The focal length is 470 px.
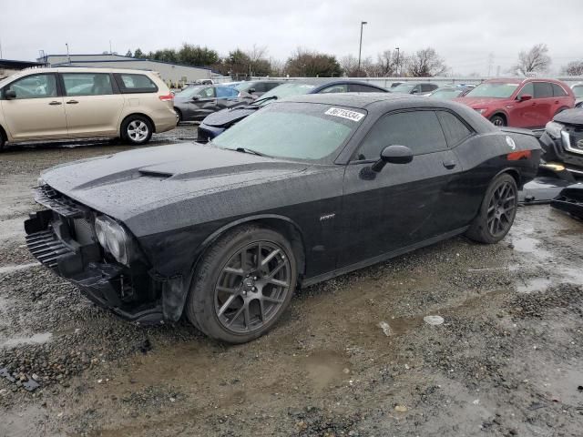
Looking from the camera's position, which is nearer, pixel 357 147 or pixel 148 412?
pixel 148 412

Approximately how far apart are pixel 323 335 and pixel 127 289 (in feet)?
4.20

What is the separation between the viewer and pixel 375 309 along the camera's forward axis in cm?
343

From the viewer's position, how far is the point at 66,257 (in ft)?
8.43

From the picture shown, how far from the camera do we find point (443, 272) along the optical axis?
409 centimetres

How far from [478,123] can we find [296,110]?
1826mm

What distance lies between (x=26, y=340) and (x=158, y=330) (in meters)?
0.78

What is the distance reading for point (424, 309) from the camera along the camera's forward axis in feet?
11.3

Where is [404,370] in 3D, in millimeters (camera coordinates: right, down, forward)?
(659, 886, 2701)

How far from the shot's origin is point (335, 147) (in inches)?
133

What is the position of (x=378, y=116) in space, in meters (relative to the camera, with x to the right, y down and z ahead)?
(0.67, -0.78, 3.56)

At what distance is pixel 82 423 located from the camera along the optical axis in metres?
2.23

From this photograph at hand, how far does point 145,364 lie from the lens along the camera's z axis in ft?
8.86

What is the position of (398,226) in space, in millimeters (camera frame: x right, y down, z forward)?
(842, 61, 3660)

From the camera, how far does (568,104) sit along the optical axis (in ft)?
40.4

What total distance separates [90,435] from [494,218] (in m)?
3.96

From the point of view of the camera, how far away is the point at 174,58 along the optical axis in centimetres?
7175

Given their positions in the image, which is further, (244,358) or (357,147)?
(357,147)

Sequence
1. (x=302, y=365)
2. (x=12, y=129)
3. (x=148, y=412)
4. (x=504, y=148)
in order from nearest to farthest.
(x=148, y=412) → (x=302, y=365) → (x=504, y=148) → (x=12, y=129)

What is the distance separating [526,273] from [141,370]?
329cm

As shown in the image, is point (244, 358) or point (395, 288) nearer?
point (244, 358)

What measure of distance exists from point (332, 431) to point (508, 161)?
3.40 metres

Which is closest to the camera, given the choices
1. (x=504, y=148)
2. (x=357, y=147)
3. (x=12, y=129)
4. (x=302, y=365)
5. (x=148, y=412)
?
(x=148, y=412)
